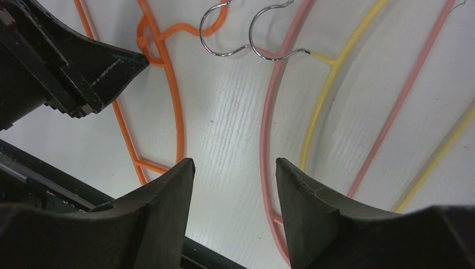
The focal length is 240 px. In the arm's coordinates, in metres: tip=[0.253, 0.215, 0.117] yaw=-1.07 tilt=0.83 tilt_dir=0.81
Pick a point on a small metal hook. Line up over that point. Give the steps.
Small metal hook: at (271, 59)
Going straight down, the gripper lands at: (267, 141)
Error right in the image: about 0.006 m
Error up in the image: about 0.079 m
Image right, in the arm's axes = (cos(yaw), sin(yaw)) = (cos(-1.07), sin(-1.07)) = (0.480, -0.877)
Image up, in the arm's axes = (-sin(yaw), cos(yaw)) = (0.877, 0.480)
Move = error right * image right + error up * image up = 0.006 * (0.480, -0.877) + 0.079 * (0.877, 0.480) = (0.072, 0.033) m
Goal = tip + move = (0.253, 0.215) + (0.072, 0.033) = (0.325, 0.248) m
Distance to move = sqrt(0.072^2 + 0.033^2) = 0.079 m
Lined up already (within 0.02 m)? 0.079 >= 0.02, so no
